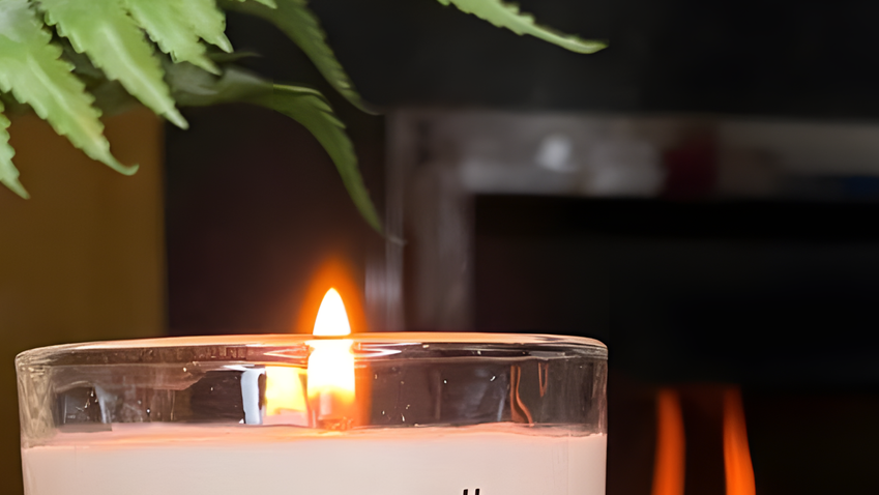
> Tell me the distance between the glass jar rim located at (301, 346) and point (372, 473). Measure in cm. Tell me briefly.
Close to 1.9 centimetres.
> Along the viewing direction, how far away is the glass jar rim? Measure in cm. Answer in a sentence.
I'd say 40.8 centimetres.
> What is the distance between the camera and point (372, 473)? Measure in cm. Answer in a sentence.
It's about 40.5 centimetres away.
> What's the depth to point (246, 378)? Measure in cm. Tell me briefly.
Estimated at 40.8 centimetres.
